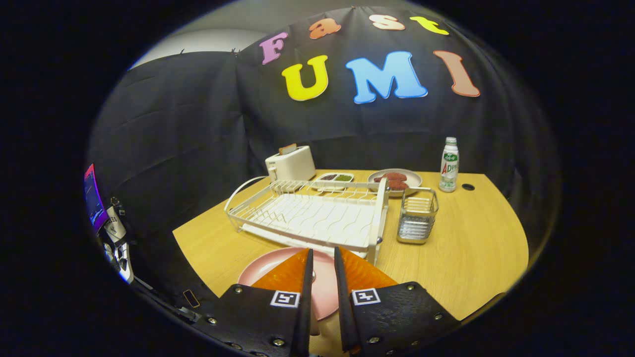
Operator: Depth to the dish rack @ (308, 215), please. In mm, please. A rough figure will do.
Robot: 438 millimeters
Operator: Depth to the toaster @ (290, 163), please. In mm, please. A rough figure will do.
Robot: 643 millimeters
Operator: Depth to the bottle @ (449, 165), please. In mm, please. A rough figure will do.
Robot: 384 millimeters
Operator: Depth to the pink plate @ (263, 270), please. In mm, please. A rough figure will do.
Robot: 253 millimeters
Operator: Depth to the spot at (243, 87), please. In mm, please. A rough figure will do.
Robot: 843 millimeters
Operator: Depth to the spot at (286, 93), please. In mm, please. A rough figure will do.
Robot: 811 millimeters
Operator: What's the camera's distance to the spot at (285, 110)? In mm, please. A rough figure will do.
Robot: 864 millimeters
